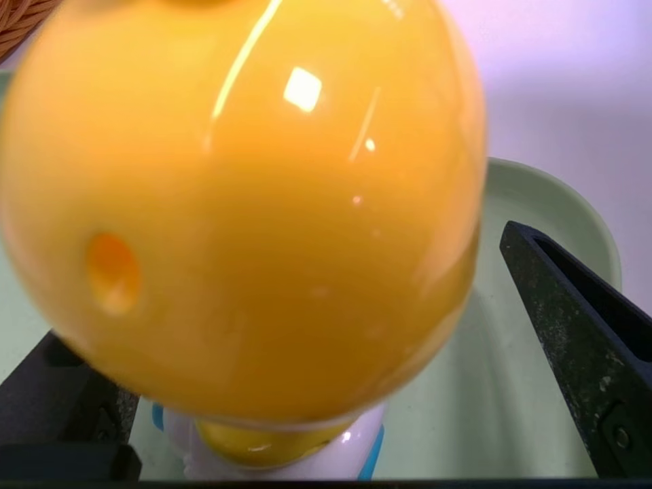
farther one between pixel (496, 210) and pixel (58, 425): pixel (496, 210)
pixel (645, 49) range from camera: 0.203 m
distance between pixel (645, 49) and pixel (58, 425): 0.258 m
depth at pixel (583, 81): 0.195 m
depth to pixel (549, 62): 0.201 m
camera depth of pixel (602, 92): 0.191 m
